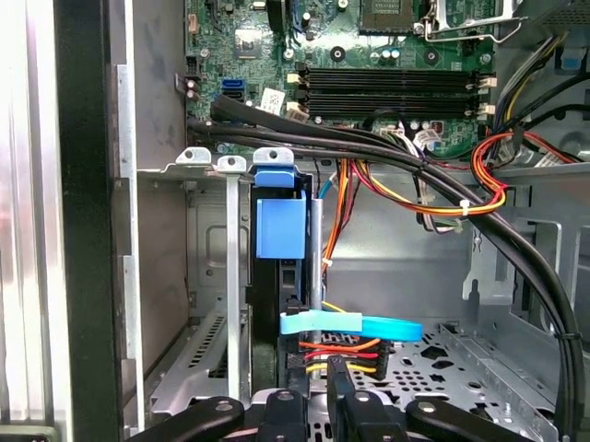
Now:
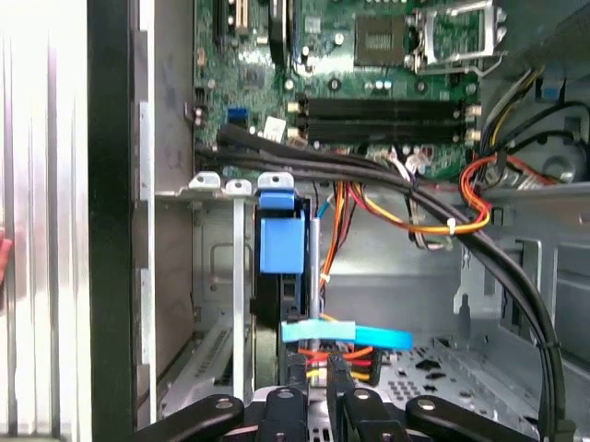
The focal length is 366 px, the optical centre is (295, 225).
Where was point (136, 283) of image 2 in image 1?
[119, 271]
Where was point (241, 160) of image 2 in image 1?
[237, 136]
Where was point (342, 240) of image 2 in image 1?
[345, 222]
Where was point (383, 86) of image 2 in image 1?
[390, 55]
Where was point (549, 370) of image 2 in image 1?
[569, 363]
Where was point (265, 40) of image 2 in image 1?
[262, 4]
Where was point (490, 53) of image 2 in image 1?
[508, 19]
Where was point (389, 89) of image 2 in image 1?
[397, 59]
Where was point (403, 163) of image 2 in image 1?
[411, 139]
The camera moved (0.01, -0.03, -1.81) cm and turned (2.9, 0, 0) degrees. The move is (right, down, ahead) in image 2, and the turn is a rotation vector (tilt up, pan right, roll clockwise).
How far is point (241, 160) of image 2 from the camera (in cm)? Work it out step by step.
Match in image 1: (237, 136)
Lens distortion: small
Without the rotation = (237, 136) rotated by (-2.9, 0, 0) degrees = (238, 155)
Parallax in y = 155 − 160 = -5 px, too small to triangulate
Depth ≈ 25.5 cm
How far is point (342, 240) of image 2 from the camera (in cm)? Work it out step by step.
Match in image 1: (345, 222)
Lens distortion: small
Without the rotation = (345, 222) rotated by (-2.9, 0, 0) degrees = (345, 241)
Parallax in x = 345 − 342 = 3 px, too small to triangulate
Depth ≈ 33.3 cm
